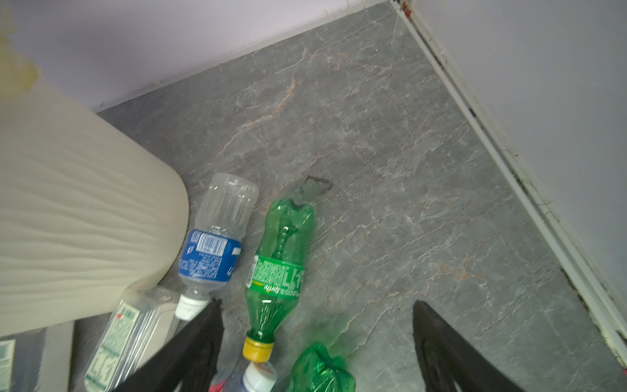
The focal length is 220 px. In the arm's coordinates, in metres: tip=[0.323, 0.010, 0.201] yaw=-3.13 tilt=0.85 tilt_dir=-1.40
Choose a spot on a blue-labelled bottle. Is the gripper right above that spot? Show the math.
Blue-labelled bottle: pixel (212, 249)
Going straight down, the gripper lands at: (343, 291)
Error right in the picture ≈ -0.142 m
Error up in the picture ≈ 0.044 m
Picture right, in the arm's axes = (cos(yaw), sin(yaw)) = (cos(-3.13), sin(-3.13)) = (-1.000, -0.012)
Picture up, in the arm's axes = (-sin(yaw), cos(yaw)) = (0.012, -1.000)
Move = error right × picture right + error up × picture up = -0.142 × (-1.000, -0.012) + 0.044 × (0.012, -1.000) = (0.143, -0.042) m
Goal = tip + move = (0.323, 0.010) + (0.143, -0.042) = (0.466, -0.032) m
Length of the move = √(0.143² + (-0.042)²) = 0.149 m
Lined up (within 0.02 m)? 0.149 ≥ 0.02, so no
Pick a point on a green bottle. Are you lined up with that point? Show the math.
Green bottle: pixel (275, 279)
Going straight down, the gripper lands at: (343, 291)
Error right in the picture ≈ -0.066 m
Error up in the picture ≈ 0.013 m
Picture right, in the arm's axes = (cos(yaw), sin(yaw)) = (cos(-3.13), sin(-3.13)) = (-1.000, -0.012)
Picture up, in the arm's axes = (-sin(yaw), cos(yaw)) = (0.012, -1.000)
Move = error right × picture right + error up × picture up = -0.066 × (-1.000, -0.012) + 0.013 × (0.012, -1.000) = (0.066, -0.012) m
Goal = tip + move = (0.323, 0.010) + (0.066, -0.012) = (0.389, -0.002) m
Length of the move = √(0.066² + (-0.012)²) = 0.067 m
Lined up (within 0.02 m)? 0.067 ≥ 0.02, so no
